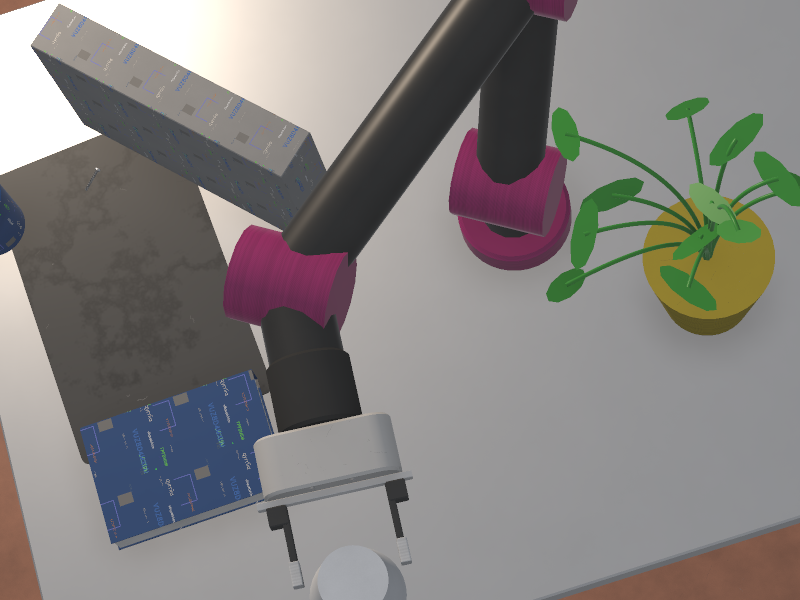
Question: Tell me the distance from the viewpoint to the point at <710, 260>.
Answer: 1.92 m.

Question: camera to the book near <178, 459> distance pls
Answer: 2.00 m.

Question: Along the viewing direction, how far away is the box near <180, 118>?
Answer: 1.94 m.

